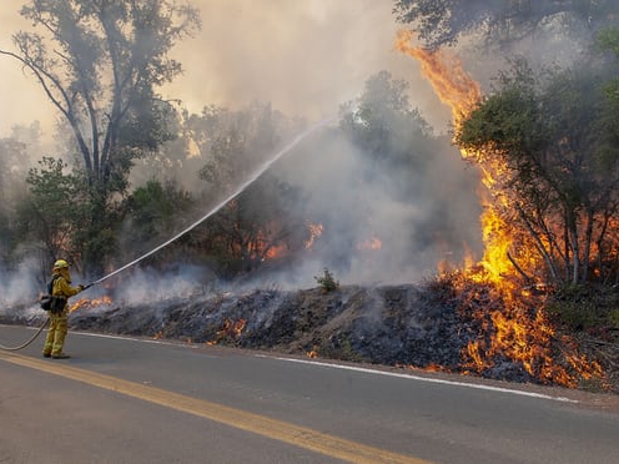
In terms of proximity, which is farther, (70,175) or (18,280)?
(18,280)

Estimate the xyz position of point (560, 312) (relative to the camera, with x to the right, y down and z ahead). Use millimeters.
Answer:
(4368, 1399, 9532)

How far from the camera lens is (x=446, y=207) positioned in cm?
1955

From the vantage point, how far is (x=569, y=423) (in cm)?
491

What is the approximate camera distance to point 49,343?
937cm

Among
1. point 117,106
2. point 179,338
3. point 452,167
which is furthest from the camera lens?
point 117,106

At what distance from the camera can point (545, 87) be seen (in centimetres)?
1033

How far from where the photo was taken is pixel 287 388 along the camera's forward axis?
6547 mm

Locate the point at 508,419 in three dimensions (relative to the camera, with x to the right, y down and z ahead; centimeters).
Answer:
(183, 173, 504)

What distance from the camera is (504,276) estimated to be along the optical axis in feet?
38.7

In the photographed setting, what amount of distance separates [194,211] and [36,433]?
618 inches

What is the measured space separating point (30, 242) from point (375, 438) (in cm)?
2319

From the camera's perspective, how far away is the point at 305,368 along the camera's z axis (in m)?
7.96

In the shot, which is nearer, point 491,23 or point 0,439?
point 0,439

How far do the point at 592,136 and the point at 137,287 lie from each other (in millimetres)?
16367

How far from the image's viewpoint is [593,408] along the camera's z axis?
17.8ft

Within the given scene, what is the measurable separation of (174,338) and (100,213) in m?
10.9

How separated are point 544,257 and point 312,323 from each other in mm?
4926

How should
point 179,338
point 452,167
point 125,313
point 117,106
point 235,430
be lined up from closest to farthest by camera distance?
point 235,430 → point 179,338 → point 125,313 → point 452,167 → point 117,106

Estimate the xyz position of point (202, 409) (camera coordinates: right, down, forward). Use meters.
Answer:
(-1.08, 1.80, 5.56)

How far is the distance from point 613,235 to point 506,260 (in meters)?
2.17

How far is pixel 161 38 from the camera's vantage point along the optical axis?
24062mm

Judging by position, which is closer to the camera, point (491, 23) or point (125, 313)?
point (491, 23)
